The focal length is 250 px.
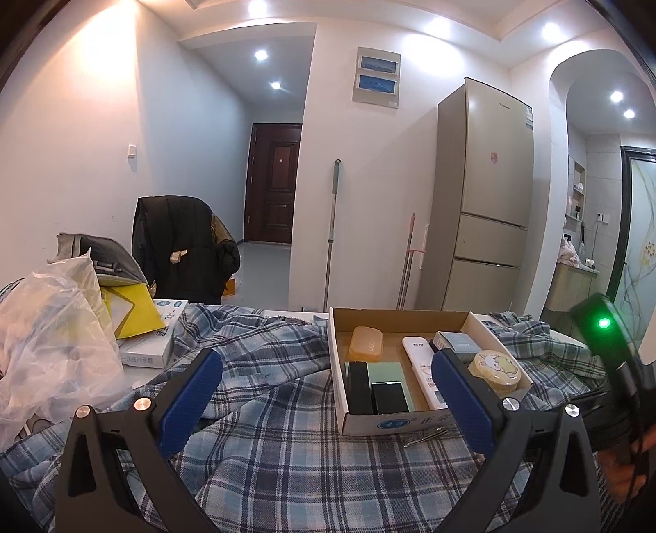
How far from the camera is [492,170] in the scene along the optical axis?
1080 mm

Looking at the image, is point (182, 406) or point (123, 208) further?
point (123, 208)

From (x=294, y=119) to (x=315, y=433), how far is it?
4545 millimetres

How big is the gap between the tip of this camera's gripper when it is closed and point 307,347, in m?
0.201

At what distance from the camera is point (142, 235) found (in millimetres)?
1077

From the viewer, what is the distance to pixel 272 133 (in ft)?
12.434

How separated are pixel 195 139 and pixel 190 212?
1.631 metres

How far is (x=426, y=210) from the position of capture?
1.635m

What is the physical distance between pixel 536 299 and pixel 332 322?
186.7cm

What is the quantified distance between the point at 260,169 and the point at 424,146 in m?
3.235

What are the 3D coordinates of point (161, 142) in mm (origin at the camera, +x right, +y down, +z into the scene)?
(-1437, -1156, 1596)

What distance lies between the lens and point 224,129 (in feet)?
9.102

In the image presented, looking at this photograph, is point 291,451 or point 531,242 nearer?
point 291,451

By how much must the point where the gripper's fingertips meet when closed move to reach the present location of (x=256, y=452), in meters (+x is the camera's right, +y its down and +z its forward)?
(-0.061, 0.115, 0.041)

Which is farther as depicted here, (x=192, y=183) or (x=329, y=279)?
(x=192, y=183)

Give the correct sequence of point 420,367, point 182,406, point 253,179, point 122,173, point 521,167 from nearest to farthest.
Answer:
point 182,406 < point 420,367 < point 521,167 < point 122,173 < point 253,179

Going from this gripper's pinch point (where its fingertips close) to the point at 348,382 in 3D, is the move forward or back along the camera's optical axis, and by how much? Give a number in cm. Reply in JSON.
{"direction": "forward", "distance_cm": 10.0}

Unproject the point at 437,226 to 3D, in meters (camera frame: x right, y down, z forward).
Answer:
(0.712, -0.326, 1.510)

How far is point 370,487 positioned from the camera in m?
0.148

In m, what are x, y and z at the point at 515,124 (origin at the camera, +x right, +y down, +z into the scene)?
(1.103, -0.897, 0.965)

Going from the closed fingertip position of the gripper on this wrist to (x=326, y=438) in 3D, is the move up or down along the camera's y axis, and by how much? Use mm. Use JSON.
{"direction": "down", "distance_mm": 115}

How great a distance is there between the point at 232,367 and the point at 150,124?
2.180 metres

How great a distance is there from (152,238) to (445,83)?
2224mm

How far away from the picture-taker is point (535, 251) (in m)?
1.321

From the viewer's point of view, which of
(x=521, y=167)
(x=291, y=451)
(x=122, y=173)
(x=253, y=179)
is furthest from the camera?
(x=253, y=179)

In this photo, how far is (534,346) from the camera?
313 millimetres

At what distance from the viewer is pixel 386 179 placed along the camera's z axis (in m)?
1.585
